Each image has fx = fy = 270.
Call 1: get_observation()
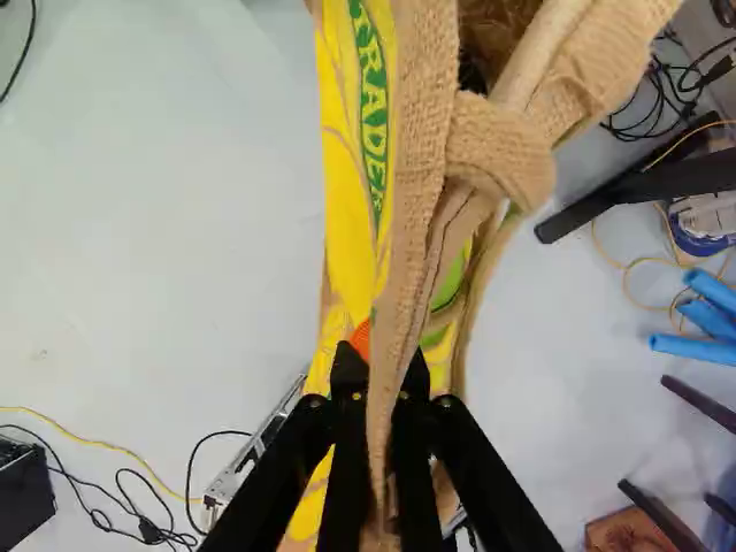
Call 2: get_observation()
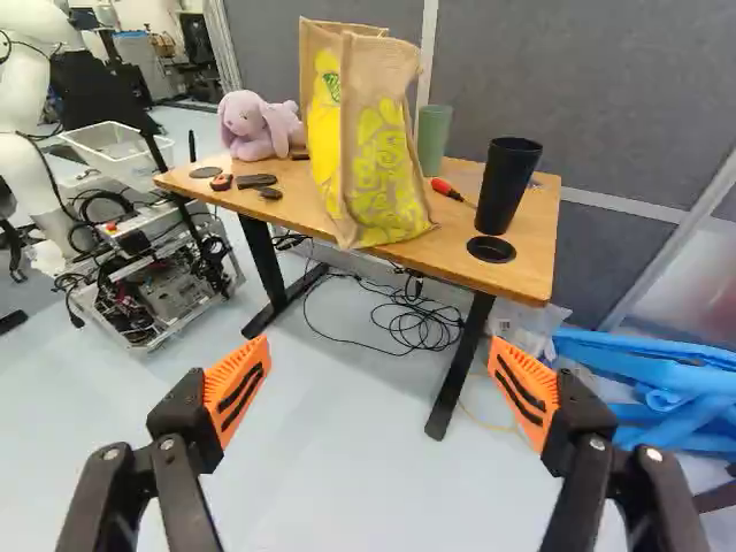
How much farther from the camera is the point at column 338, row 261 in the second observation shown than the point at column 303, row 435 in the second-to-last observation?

1.500 m

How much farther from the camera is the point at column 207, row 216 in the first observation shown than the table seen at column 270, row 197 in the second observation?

0.309 m

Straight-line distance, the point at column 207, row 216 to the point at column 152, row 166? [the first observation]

About 0.268 m

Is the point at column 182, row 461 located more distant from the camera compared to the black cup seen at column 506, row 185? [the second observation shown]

No

